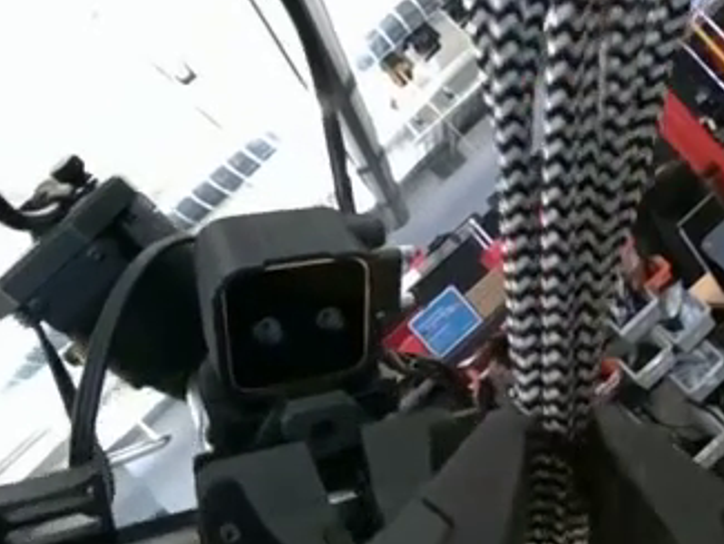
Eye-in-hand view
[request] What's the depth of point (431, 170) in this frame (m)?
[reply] 4.70
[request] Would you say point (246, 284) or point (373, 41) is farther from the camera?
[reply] point (373, 41)
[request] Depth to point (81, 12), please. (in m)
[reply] 3.26
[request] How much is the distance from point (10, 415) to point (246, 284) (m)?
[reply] 4.76
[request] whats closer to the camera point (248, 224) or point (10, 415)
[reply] point (248, 224)
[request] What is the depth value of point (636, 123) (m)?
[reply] 0.07
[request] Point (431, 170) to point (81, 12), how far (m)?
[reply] 2.19
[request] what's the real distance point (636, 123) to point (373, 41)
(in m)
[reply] 4.69
